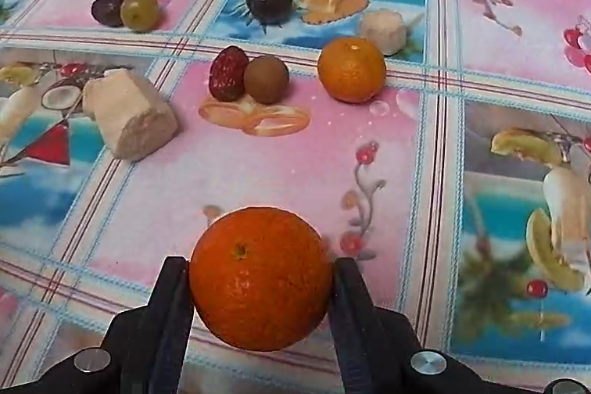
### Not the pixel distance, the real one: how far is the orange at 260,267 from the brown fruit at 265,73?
13.4 centimeters

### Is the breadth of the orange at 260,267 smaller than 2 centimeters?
Nope

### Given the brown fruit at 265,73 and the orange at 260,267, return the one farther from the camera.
The brown fruit

